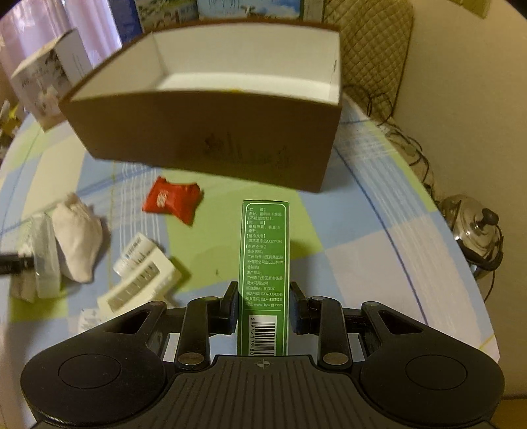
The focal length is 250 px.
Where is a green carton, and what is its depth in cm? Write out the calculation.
Location: (265, 264)
Opposite edges: (238, 277), (289, 278)
Apparent size = sqrt((289 - 238)**2 + (278 - 277)**2) = 51 px
True size ~ 2.5 cm
Depth = focal length * true size / apparent size = 250 * 2.5 / 51 = 12.3 cm
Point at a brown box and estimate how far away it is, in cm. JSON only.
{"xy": [211, 138], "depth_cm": 22.4}
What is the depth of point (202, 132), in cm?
21.9
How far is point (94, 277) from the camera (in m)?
0.224
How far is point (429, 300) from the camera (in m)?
0.201
